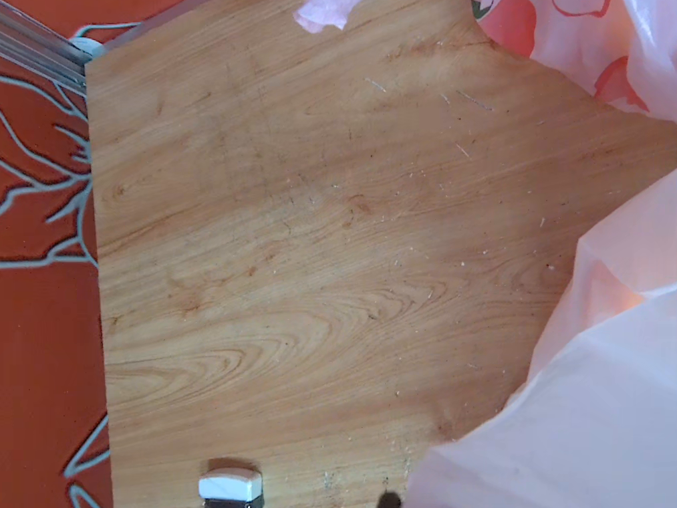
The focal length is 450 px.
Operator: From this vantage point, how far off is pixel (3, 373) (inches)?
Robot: Depth: 16.9 in.
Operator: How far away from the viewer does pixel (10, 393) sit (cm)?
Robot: I'd say 43.0 cm.
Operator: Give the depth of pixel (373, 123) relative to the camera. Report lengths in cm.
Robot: Depth: 37.6 cm.
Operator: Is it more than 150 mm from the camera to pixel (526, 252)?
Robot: Yes
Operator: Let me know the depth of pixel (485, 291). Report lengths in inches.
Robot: It's 12.4 in away.
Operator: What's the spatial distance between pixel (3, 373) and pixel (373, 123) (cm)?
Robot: Approximately 37.3 cm.
